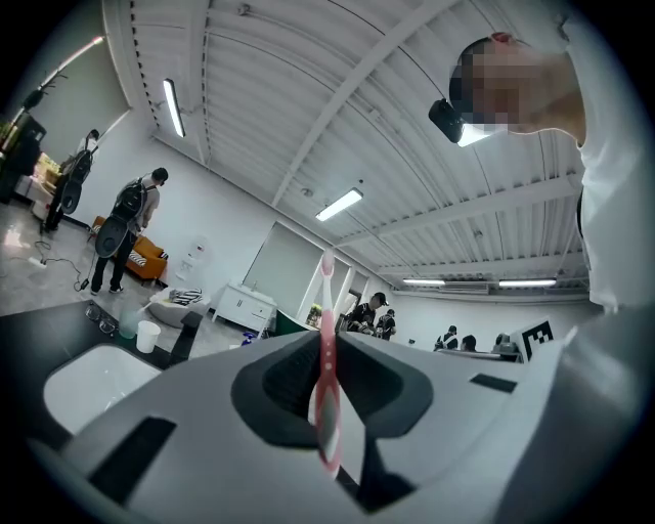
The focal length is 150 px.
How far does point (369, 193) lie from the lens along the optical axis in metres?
2.195

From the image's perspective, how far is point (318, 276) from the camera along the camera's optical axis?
13.132ft

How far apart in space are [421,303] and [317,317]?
326.8cm

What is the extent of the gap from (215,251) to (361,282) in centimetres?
405.1

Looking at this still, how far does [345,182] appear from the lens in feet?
7.163

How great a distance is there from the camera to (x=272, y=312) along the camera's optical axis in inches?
121.39

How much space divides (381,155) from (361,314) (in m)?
2.039

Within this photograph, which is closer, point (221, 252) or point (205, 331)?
point (205, 331)

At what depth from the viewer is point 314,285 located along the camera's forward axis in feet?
12.838

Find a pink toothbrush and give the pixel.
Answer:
(328,354)

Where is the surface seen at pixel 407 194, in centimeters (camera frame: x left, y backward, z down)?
(-110.5, -190.8, -86.7)

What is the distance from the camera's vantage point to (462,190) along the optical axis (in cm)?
142.9

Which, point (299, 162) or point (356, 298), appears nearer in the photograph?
point (299, 162)

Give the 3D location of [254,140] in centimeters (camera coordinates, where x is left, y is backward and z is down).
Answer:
(113.8, -189.0, -179.8)

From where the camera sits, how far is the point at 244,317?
2.492 m

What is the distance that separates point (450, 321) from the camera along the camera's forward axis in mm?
3382

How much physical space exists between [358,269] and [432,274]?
2.115m

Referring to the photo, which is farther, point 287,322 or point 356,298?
point 356,298
